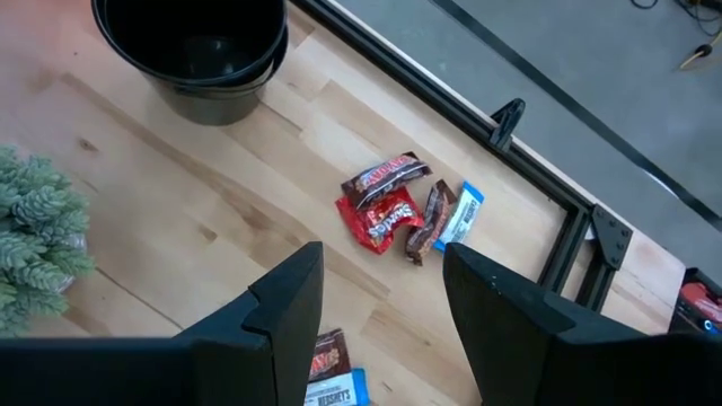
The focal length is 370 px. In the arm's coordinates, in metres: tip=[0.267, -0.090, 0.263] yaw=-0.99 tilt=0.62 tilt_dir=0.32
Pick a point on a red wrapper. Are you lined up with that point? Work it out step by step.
Red wrapper: pixel (375, 221)
Spot straight below the gripper: (320, 281)
Gap right in the image ≈ 0.055 m
Gap up in the image ≈ 0.062 m
Image right, in the arm's axes = (cos(yaw), sin(yaw)) = (cos(-0.99), sin(-0.99)) = (0.549, -0.836)
Image up, in the arm's axes = (-sin(yaw), cos(yaw)) = (0.836, 0.549)
Move = gap right · image right + gap up · image up = 0.055 · (0.549, -0.836) + 0.062 · (0.836, 0.549) = (0.082, -0.012) m
Target = tip + move = (0.267, -0.090) + (0.082, -0.012) = (0.349, -0.102) m
Length of the move = √(0.082² + (-0.012)²) = 0.083 m
Lined up (within 0.02 m)? 0.083 ≥ 0.02, so no
